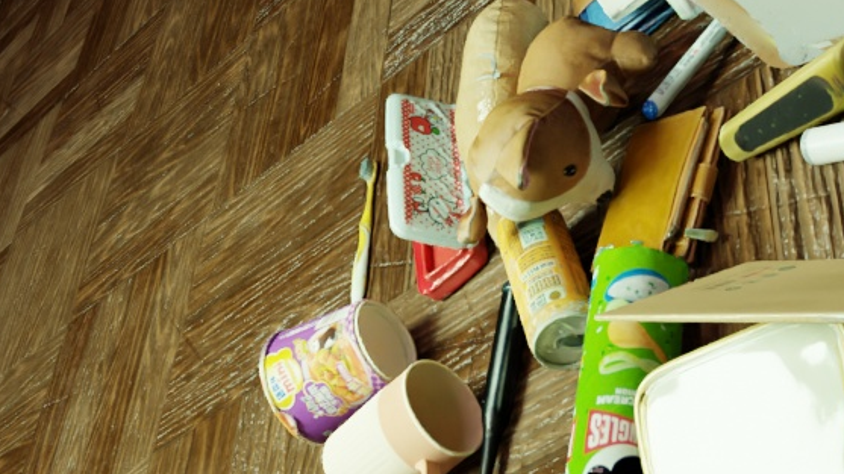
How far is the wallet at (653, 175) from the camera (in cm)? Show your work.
Endpoints: (704, 106), (662, 250)
Real size ≈ 11.3 cm
Size in pixels = √((704 - 662)² + (250 - 106)²) = 150 px
Focal length ≈ 1390 px
Depth = focal length · real size / size in pixels = 1390 · 11.3 / 150 = 104.7 cm
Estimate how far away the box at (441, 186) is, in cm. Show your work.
Endpoints: (394, 93), (446, 298)
Real size ≈ 19.2 cm
Size in pixels = √((446 - 394)² + (298 - 93)²) = 211 px
Depth = focal length · real size / size in pixels = 1390 · 19.2 / 211 = 126.5 cm
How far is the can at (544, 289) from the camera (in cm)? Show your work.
Endpoints: (527, 221), (575, 365)
Real size ≈ 11.8 cm
Size in pixels = √((575 - 527)² + (365 - 221)²) = 152 px
Depth = focal length · real size / size in pixels = 1390 · 11.8 / 152 = 107.9 cm
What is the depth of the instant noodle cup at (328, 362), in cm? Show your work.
Endpoints: (272, 410), (389, 309)
Real size ≈ 13.3 cm
Size in pixels = √((389 - 272)² + (410 - 309)²) = 155 px
Depth = focal length · real size / size in pixels = 1390 · 13.3 / 155 = 119.3 cm
